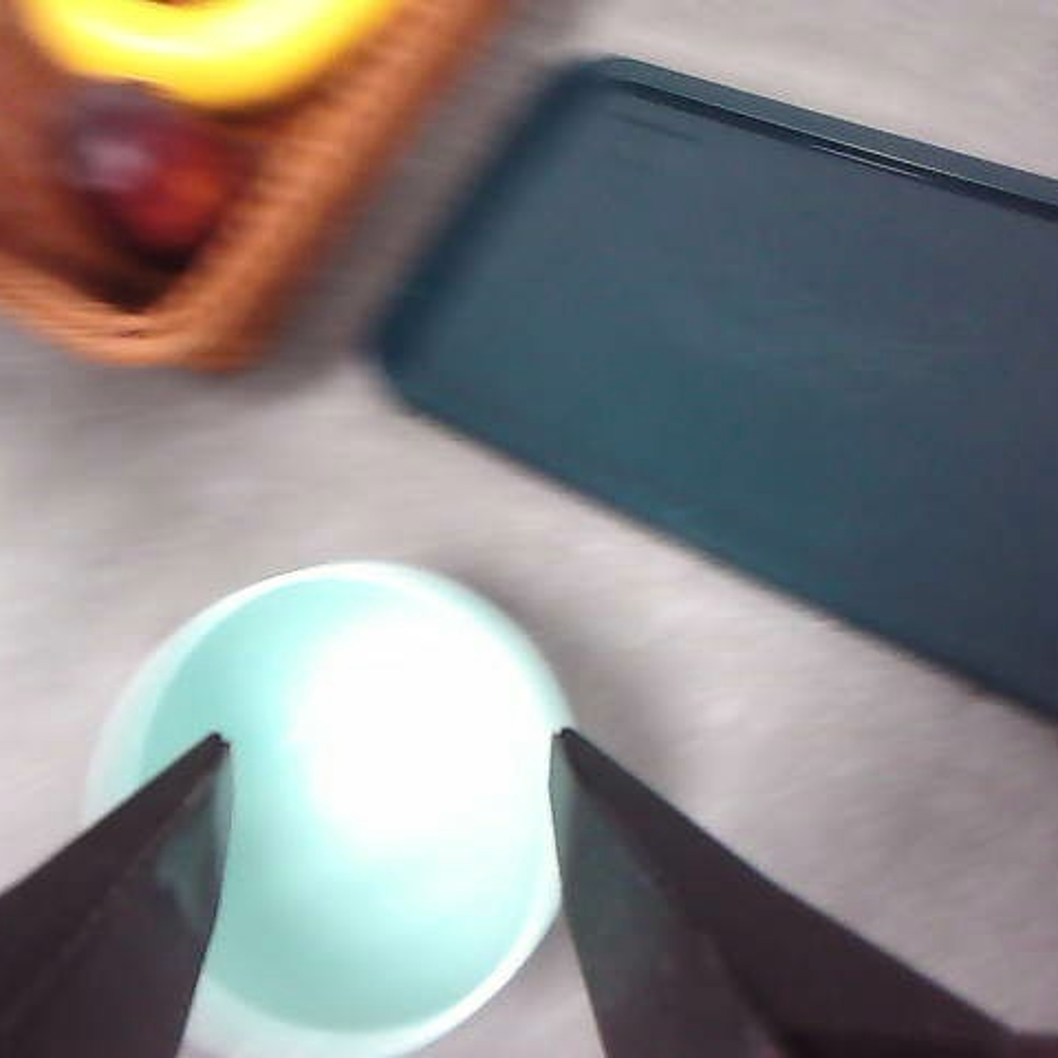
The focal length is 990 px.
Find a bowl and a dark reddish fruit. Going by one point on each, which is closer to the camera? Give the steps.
Bowl: at (384, 706), depth ≈ 30.6 cm
Dark reddish fruit: at (155, 166), depth ≈ 33.7 cm
Comparison: 30.6 < 33.7
Closer: bowl
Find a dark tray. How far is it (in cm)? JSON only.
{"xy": [772, 325], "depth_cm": 32.1}
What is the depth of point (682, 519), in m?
0.301
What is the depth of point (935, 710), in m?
0.267
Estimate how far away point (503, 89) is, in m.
0.391
